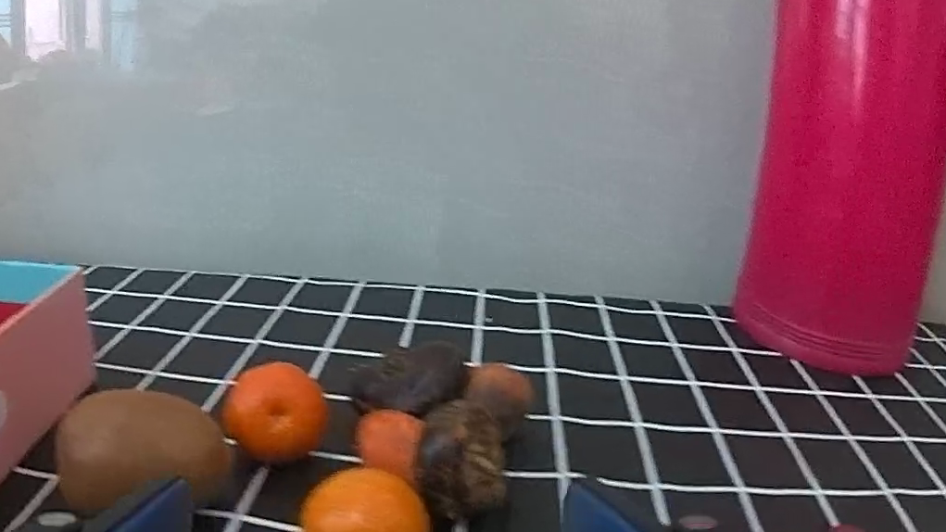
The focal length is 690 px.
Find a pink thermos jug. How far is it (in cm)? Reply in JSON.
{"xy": [867, 129], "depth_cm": 30.2}
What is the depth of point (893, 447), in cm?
26.8
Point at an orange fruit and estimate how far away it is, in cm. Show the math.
Position in the image: (362, 523)
Edges: (302, 530), (429, 530)
Size in the image = 429 − 302 = 127 px
Real size ≈ 3.8 cm
Depth = focal length × real size / size in the image = 690 × 3.8 / 127 = 20.6 cm
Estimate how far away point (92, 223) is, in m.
0.502
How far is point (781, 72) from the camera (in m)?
0.342
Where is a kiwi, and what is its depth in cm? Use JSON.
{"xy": [120, 443], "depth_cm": 20.9}
